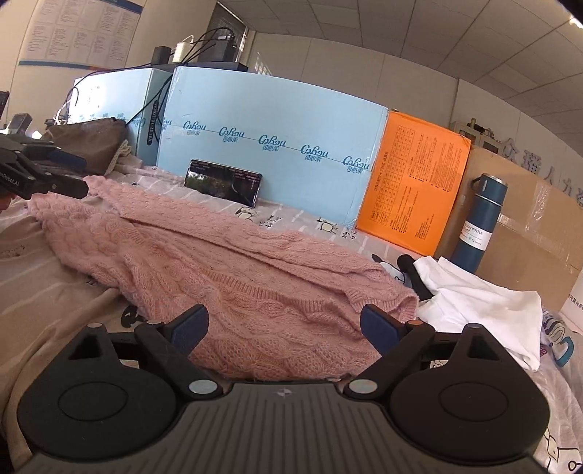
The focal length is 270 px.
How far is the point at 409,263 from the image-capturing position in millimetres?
328

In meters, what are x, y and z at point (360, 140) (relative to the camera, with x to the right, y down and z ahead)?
(0.158, -0.204, 0.505)

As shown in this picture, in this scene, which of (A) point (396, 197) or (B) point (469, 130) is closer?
(A) point (396, 197)

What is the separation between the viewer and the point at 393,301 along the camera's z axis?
0.276 metres

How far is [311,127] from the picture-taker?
508mm

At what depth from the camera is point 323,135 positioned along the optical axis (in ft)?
1.676

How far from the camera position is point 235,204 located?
0.473 meters

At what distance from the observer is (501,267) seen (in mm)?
477

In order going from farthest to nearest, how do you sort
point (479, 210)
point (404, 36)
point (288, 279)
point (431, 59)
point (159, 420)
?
point (431, 59) > point (404, 36) > point (479, 210) > point (288, 279) > point (159, 420)

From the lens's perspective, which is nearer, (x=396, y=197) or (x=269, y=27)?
(x=396, y=197)

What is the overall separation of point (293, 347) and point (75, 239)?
0.258 m

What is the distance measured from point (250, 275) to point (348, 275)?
0.423 feet

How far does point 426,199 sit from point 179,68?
2.044 feet

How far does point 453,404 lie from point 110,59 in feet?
9.727

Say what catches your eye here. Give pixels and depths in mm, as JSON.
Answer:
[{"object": "blue bottle", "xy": [481, 223], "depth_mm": 425}]

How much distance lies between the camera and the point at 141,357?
0.247ft

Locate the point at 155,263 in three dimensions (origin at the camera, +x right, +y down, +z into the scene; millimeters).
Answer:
(-114, 19, 227)

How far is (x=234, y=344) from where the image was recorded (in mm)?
162
